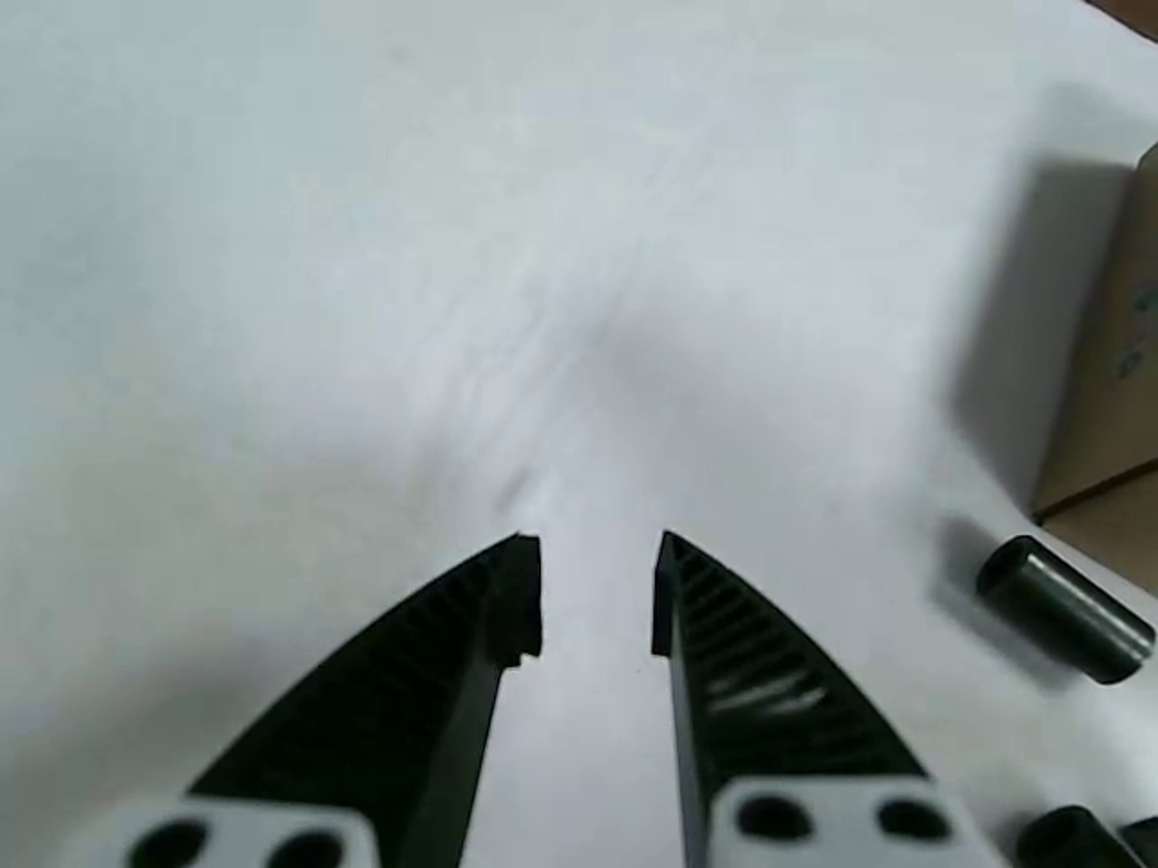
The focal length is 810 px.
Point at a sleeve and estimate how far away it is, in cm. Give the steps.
Location: (1066, 610)
Edge pixels: (1039, 646), (1088, 581)
Apparent span = √((1088 − 1039)² + (646 − 581)²) = 81 px
Physical span ≈ 1.9 cm
Depth = focal length × physical span ÷ apparent span = 810 × 1.9 ÷ 81 = 19.0 cm
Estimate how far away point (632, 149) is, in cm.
23.2
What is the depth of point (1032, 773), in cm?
17.9
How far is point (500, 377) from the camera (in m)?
0.193
